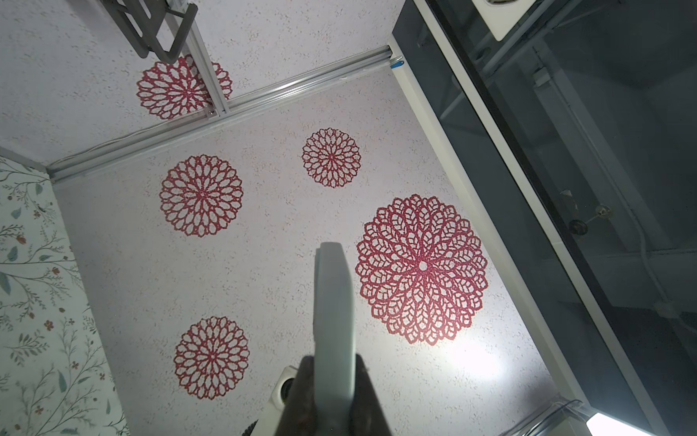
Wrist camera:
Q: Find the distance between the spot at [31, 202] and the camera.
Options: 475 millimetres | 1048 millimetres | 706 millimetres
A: 475 millimetres
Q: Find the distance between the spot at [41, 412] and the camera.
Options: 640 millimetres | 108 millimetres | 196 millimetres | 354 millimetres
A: 354 millimetres
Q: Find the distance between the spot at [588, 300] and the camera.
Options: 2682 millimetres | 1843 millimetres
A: 1843 millimetres
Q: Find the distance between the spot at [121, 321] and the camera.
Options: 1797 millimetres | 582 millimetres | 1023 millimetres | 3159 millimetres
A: 582 millimetres
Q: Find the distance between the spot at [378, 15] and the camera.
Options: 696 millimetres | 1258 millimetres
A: 696 millimetres
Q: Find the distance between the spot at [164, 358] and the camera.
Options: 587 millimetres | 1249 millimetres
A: 587 millimetres
